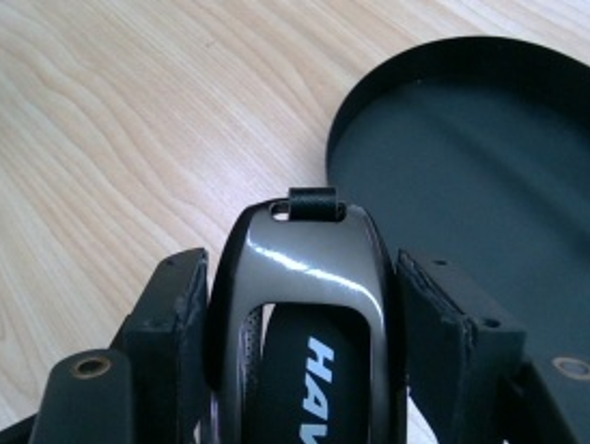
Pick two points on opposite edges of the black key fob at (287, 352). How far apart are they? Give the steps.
True size ~ 3.7 cm
Edges: (206, 354), (402, 351)
Size in pixels = sqrt((402 - 206)**2 + (354 - 351)**2) = 196 px
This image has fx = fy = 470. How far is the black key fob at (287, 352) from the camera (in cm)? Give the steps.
Distance from the camera = focal length * true size / size in pixels = 470 * 3.7 / 196 = 8.9 cm
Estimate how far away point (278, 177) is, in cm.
26.9
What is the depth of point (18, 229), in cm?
27.6
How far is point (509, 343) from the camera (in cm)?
6.8
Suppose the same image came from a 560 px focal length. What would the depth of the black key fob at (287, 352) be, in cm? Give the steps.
Distance from the camera = focal length * true size / size in pixels = 560 * 3.7 / 196 = 10.6 cm
